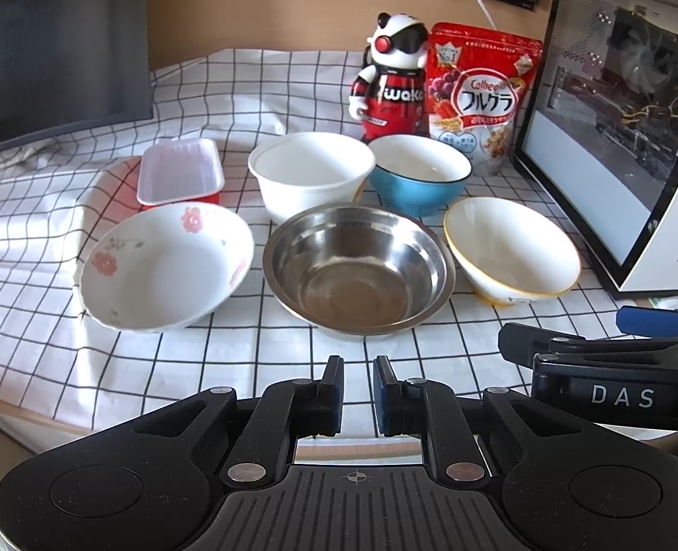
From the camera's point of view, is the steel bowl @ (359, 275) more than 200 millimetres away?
yes
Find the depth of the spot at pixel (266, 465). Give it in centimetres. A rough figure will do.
It's roughly 6 centimetres from the lens.
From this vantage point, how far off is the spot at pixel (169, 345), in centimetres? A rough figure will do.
It's about 31 centimetres away.
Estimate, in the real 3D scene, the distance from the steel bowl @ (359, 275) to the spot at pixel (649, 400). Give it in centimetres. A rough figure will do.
Estimated: 31 centimetres.
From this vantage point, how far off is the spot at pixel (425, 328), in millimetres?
Looks like 341 millimetres.
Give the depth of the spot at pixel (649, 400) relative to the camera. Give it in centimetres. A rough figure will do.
The camera is 9 centimetres from the spot at pixel (649, 400).
